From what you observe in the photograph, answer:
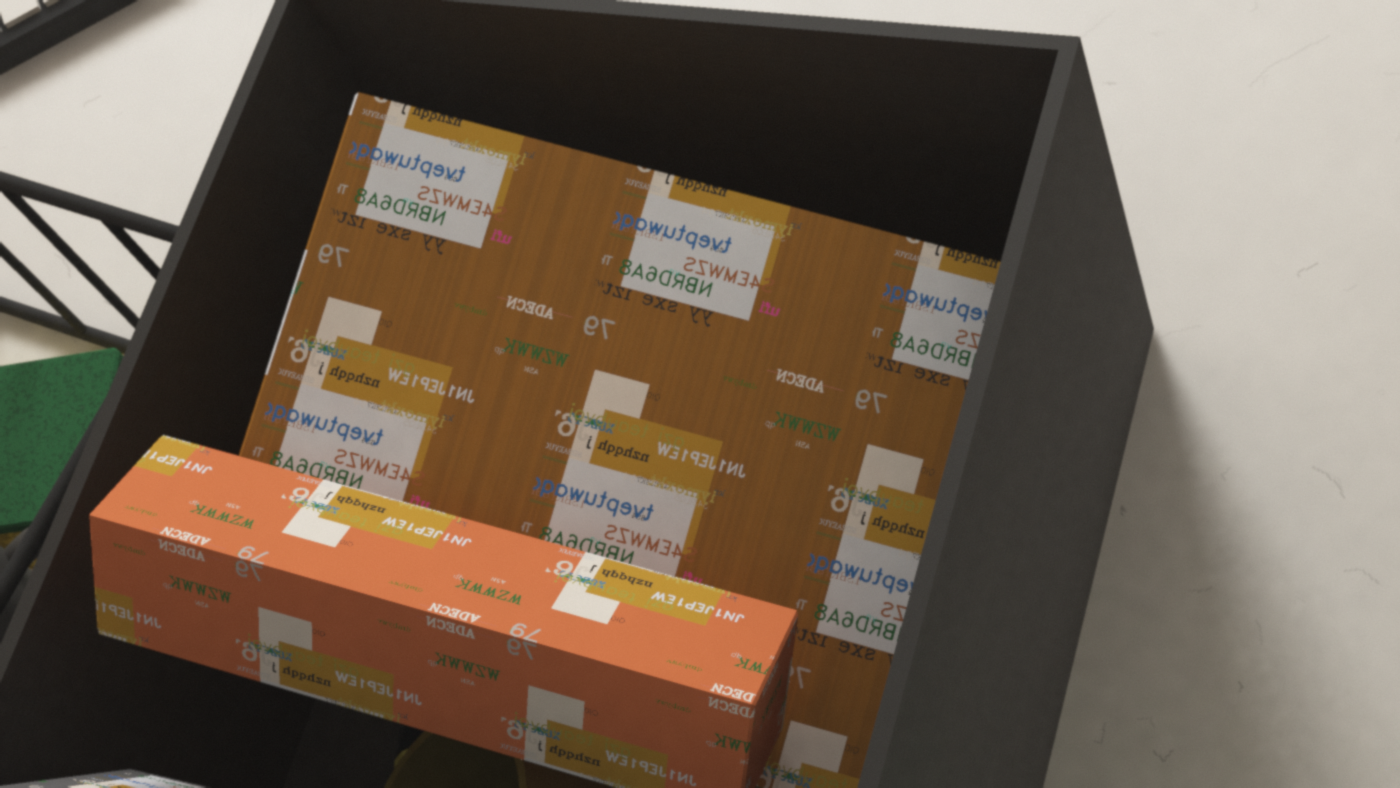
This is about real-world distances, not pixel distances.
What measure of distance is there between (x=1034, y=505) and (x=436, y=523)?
174mm

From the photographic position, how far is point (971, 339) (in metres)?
0.693

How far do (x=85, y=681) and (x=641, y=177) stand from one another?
22.2 cm

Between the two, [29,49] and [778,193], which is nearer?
[778,193]

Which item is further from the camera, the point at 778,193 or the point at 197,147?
the point at 197,147

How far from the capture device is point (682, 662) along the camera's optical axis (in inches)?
24.76

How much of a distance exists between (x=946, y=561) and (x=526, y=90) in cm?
24.9

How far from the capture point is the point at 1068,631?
2.536ft

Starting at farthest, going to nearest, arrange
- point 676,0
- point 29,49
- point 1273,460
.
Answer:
point 29,49 > point 676,0 > point 1273,460

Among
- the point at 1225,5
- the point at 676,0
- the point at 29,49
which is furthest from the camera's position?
the point at 29,49

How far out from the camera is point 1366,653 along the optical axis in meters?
0.760

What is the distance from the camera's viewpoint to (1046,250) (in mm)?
686

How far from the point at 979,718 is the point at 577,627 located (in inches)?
4.86

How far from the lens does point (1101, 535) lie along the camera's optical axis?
799mm

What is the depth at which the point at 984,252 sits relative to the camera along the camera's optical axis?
808 mm

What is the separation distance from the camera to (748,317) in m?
0.697

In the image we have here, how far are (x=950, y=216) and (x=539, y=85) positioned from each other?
139 millimetres

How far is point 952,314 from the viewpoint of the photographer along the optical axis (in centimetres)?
69.4

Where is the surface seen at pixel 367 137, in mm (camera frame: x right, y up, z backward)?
(-96, 74, -713)

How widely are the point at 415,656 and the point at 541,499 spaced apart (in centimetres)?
6.6

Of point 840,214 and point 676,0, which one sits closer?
point 840,214

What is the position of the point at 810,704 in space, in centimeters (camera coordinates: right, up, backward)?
(3.0, -8.5, -67.6)

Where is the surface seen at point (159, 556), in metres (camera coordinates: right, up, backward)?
(-0.144, -0.043, -0.658)
